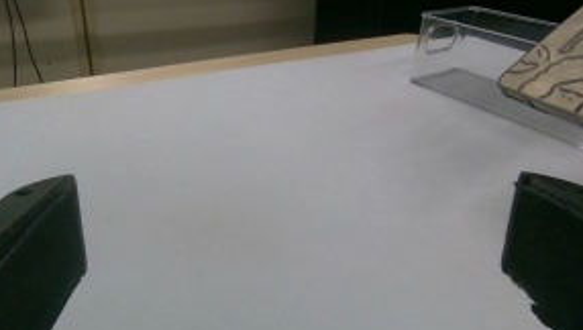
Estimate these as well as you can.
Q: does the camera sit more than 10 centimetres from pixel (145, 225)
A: yep
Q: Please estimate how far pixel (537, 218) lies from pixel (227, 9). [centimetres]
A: 169.7 centimetres
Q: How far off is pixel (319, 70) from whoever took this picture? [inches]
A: 19.8 inches
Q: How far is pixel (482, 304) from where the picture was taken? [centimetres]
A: 22.1 centimetres
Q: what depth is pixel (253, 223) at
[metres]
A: 0.254 metres
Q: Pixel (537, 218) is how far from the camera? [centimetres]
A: 7.7 centimetres
